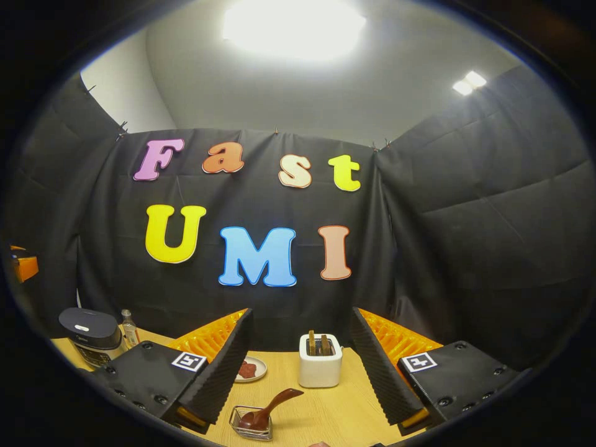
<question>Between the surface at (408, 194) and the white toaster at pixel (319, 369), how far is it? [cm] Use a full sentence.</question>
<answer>Measured point to point, the white toaster at pixel (319, 369) and the surface at (408, 194) are 97.9 cm apart.</answer>
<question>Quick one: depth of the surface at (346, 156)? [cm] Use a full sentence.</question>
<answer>In camera coordinates, the surface at (346, 156) has a depth of 123.5 cm.</answer>
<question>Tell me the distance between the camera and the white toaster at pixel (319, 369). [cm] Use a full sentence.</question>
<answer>Measured from the camera, the white toaster at pixel (319, 369) is 38.4 cm away.</answer>
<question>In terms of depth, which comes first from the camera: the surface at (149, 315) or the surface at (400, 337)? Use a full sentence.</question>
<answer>Of the surface at (400, 337) and the surface at (149, 315), the one nearer the lens is the surface at (400, 337).</answer>
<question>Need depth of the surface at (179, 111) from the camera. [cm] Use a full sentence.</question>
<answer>From the viewpoint of this photo, the surface at (179, 111) is 224.3 cm away.</answer>
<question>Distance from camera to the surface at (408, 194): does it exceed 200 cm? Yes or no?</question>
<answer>No.</answer>
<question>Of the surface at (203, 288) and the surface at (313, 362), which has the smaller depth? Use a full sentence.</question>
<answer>Comparing the surface at (203, 288) and the surface at (313, 362), the smaller distance from the camera belongs to the surface at (313, 362).</answer>
